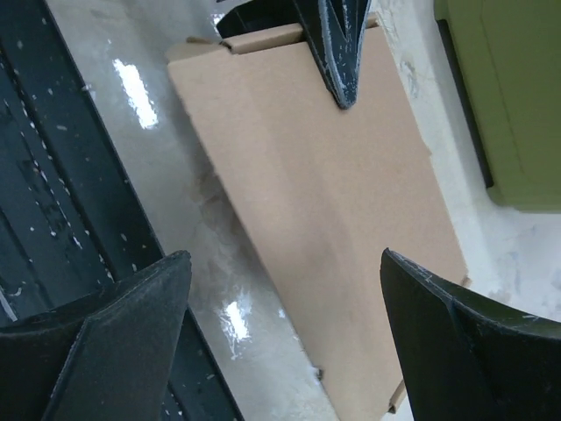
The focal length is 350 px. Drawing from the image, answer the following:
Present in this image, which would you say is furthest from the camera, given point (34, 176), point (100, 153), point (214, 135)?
point (100, 153)

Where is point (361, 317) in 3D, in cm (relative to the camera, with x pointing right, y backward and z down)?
(3.9, -18.0, 5.3)

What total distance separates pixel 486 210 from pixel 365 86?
372mm

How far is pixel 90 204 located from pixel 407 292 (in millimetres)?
231

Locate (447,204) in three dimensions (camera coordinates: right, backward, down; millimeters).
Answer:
(207, -445, -14)

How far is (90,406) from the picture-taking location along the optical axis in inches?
2.93

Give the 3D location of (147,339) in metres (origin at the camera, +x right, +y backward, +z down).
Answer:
(-0.042, -0.102, 0.037)

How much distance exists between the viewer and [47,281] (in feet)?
0.761

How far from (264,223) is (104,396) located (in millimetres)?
89

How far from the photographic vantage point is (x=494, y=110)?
42.3 centimetres

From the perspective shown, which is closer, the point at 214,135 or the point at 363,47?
the point at 214,135

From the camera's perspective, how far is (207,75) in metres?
0.142

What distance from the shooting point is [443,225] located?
0.810 feet

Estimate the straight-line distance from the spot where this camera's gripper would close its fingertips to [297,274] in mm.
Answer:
14

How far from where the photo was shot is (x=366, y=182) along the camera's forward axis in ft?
0.649

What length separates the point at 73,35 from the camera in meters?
0.247

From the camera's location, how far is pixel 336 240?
17.6 cm

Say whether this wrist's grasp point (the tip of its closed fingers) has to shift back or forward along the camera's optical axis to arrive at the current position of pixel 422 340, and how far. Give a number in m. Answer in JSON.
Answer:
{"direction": "back", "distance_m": 0.048}

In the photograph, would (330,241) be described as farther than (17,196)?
No

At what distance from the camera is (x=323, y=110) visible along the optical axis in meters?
0.180

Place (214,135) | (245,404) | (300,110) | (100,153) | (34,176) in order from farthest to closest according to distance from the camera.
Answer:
(245,404) > (100,153) > (34,176) > (300,110) > (214,135)

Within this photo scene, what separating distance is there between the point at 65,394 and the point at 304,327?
0.107 m

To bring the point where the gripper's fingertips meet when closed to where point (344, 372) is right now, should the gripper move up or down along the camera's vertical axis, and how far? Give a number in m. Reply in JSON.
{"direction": "down", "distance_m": 0.059}

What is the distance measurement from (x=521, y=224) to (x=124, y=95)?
56.7 cm

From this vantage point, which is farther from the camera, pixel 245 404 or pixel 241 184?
pixel 245 404

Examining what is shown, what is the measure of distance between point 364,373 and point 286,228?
87mm

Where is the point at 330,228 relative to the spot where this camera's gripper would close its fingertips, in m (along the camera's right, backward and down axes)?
(0.023, -0.025, -0.012)
